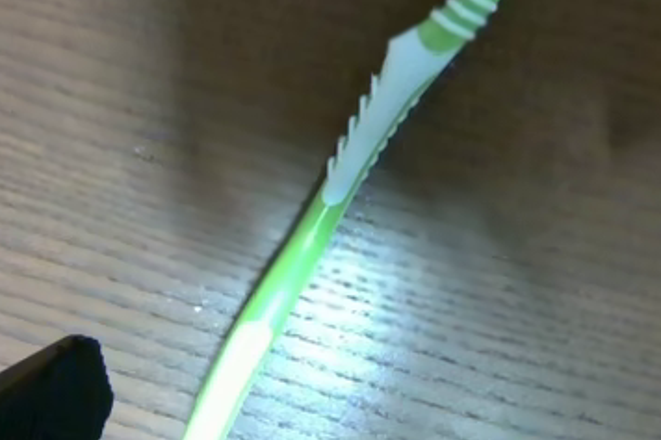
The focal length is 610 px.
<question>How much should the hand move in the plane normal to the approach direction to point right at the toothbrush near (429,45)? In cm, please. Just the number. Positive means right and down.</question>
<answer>[1.1, -3.9]</answer>
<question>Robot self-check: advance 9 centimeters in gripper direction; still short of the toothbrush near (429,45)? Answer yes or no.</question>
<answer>No.</answer>
